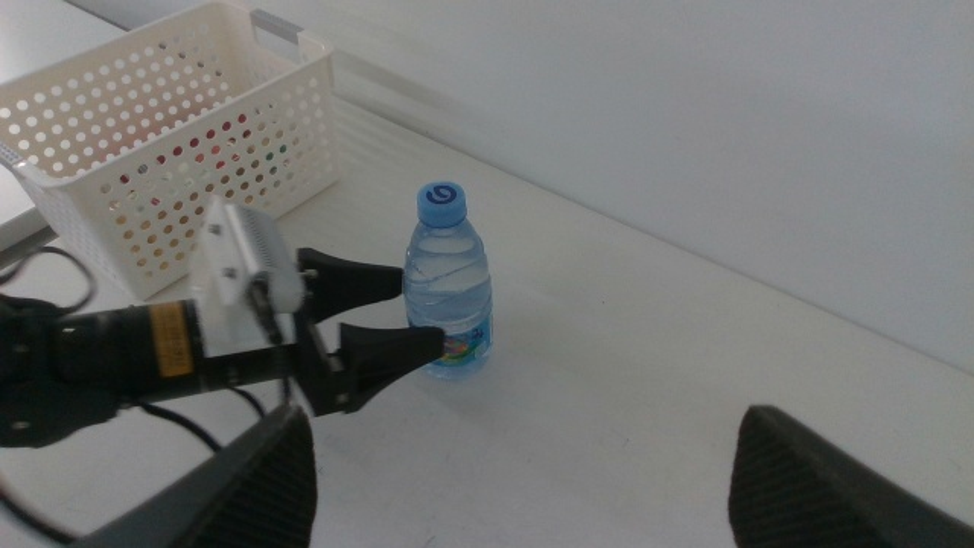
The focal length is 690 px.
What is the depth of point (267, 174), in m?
0.635
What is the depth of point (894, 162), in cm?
49.0
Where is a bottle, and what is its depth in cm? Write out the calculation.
Position in the image: (448, 274)
Endpoints: (403, 282), (488, 279)
Apparent size = sqrt((488 - 403)^2 + (282 - 279)^2) = 85 px
Actual size: about 6.0 cm
Distance from the camera = focal length * actual size / apparent size = 690 * 6.0 / 85 = 48.7 cm
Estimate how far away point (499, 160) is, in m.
0.736
